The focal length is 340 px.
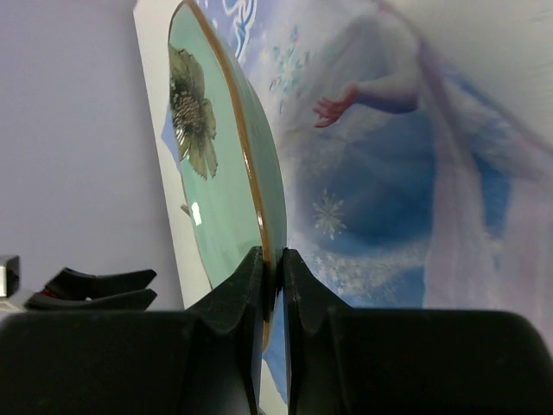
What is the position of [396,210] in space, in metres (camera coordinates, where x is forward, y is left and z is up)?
(0.235, -0.085, -0.003)

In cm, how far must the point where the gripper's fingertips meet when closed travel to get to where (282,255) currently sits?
1.5

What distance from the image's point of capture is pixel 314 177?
30.0cm

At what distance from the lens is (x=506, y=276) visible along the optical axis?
0.598ft

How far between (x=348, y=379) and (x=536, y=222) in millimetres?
180

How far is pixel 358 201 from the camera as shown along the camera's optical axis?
0.26 meters

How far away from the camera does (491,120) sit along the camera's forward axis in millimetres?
176

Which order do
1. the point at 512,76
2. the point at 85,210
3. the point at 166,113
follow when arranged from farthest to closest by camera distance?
the point at 85,210 > the point at 166,113 > the point at 512,76

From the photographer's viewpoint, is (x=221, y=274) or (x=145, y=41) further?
(x=145, y=41)

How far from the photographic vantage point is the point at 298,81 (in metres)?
0.30

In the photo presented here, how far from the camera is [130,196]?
73.7 centimetres

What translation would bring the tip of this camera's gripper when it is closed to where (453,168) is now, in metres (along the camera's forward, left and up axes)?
(0.048, -0.104, 0.043)

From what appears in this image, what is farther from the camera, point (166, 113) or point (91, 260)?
point (91, 260)

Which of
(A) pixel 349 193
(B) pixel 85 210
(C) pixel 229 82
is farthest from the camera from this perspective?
(B) pixel 85 210

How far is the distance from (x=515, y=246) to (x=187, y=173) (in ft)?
0.70

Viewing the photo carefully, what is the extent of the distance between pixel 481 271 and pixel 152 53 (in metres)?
0.63

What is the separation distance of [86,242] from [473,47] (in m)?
0.73

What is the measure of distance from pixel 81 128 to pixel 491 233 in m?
0.72

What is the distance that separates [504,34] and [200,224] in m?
0.22

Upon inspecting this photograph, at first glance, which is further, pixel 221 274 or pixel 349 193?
pixel 349 193

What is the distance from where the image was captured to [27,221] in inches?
25.01

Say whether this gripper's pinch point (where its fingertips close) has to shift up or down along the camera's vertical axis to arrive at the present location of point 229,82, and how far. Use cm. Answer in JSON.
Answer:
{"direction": "up", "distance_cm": 6.7}

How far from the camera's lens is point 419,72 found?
8.04 inches

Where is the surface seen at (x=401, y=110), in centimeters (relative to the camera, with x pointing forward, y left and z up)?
(21.8, -8.2, 6.2)

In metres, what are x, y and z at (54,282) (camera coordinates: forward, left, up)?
(0.427, 0.277, -0.096)

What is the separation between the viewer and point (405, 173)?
8.80 inches

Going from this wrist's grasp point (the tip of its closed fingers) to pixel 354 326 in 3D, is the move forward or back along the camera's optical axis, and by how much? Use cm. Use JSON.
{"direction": "back", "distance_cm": 11.2}
